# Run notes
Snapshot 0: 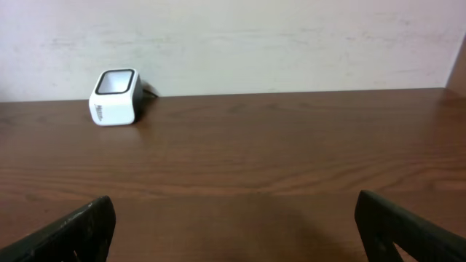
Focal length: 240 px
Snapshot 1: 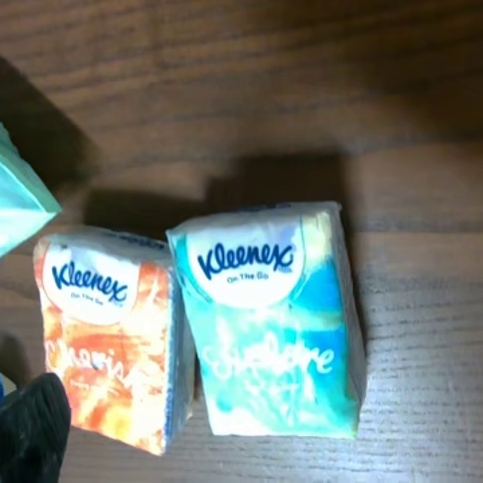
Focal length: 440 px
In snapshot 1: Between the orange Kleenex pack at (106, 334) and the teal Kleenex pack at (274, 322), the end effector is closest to the teal Kleenex pack.
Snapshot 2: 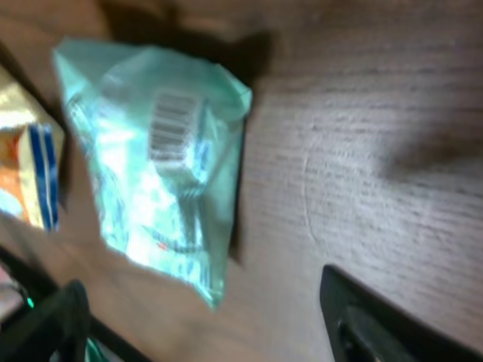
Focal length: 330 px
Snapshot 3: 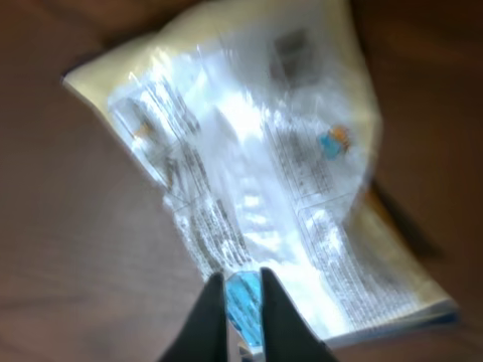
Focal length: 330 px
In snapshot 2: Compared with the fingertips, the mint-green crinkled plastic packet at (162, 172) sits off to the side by 1.1 cm to the left.
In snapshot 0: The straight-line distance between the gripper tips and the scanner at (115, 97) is 44.7 cm.
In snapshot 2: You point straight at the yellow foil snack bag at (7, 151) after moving 11.9 cm to the left and 0.2 cm up.
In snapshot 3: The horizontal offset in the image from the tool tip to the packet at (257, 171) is 1.2 cm to the right.
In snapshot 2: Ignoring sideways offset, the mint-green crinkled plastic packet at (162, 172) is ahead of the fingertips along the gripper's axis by 3.4 cm.
